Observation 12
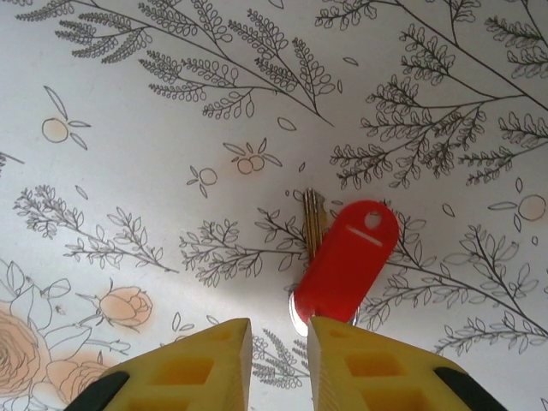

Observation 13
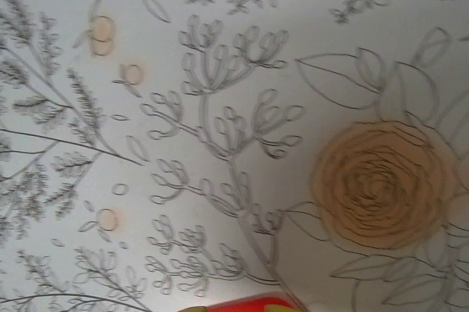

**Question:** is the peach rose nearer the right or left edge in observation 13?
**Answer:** right

